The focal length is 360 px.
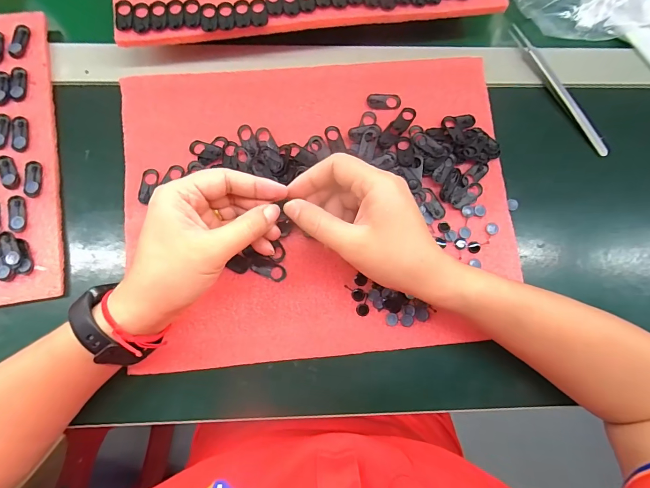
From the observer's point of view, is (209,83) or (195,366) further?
(209,83)

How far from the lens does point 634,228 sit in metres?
0.347

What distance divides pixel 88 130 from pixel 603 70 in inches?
19.87

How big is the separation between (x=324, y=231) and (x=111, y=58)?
0.285 meters

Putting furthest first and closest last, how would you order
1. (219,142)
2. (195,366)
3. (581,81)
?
(581,81) → (219,142) → (195,366)

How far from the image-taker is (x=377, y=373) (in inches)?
11.85

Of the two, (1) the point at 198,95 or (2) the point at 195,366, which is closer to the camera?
(2) the point at 195,366

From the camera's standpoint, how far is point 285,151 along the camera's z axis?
0.320 m

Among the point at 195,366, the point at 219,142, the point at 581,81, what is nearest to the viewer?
the point at 195,366

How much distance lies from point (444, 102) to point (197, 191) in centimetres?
24.2

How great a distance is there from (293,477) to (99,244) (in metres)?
0.248

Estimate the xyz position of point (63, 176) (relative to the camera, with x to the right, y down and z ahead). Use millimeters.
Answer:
(-235, -61, 320)

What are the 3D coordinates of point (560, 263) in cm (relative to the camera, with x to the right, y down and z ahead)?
(21.6, 1.7, 32.5)

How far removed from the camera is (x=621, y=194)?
13.76 inches

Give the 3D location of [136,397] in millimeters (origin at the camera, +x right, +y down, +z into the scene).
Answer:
(-153, 125, 289)

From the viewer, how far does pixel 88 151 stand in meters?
0.323

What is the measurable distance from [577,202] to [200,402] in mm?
390

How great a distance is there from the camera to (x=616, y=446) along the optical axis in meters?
0.269

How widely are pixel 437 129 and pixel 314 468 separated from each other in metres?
0.298

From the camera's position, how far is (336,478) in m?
0.237

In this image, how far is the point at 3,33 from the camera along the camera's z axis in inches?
12.81

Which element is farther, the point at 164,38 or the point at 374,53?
the point at 374,53

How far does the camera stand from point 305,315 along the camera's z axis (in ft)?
0.994
